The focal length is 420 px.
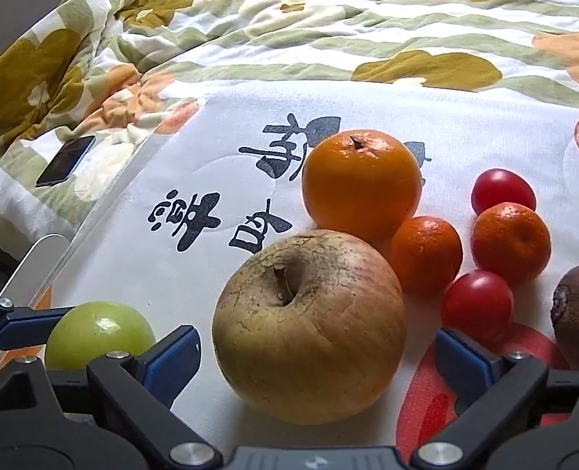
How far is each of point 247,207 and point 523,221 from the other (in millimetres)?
158

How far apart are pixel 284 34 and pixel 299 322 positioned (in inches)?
34.09

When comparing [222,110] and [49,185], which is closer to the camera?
[222,110]

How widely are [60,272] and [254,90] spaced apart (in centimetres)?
21.9

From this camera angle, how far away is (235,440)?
0.17m

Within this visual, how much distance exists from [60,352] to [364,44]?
79.2 cm

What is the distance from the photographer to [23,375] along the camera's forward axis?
76mm

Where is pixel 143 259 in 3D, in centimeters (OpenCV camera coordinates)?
(-8.9, 1.5, 24.6)

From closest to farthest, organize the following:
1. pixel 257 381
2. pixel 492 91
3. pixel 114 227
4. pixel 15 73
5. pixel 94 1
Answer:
pixel 257 381
pixel 114 227
pixel 492 91
pixel 15 73
pixel 94 1

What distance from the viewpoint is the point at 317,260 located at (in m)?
0.13

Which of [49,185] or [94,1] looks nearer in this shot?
[49,185]

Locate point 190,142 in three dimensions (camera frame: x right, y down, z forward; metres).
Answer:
(-0.077, -0.071, 0.317)

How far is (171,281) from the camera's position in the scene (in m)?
0.23

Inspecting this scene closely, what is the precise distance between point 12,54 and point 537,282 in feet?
3.19

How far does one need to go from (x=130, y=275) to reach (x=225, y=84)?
61.9 centimetres

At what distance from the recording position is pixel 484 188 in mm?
199

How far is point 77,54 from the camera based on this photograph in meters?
0.82

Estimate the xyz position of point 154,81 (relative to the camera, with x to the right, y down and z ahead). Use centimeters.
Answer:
(-30.5, -34.3, 87.0)

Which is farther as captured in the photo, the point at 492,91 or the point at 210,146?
the point at 492,91

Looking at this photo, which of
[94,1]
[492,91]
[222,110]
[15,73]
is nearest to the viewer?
[222,110]

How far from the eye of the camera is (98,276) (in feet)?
0.80

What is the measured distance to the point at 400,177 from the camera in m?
0.19

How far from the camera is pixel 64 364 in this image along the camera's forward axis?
0.15 m
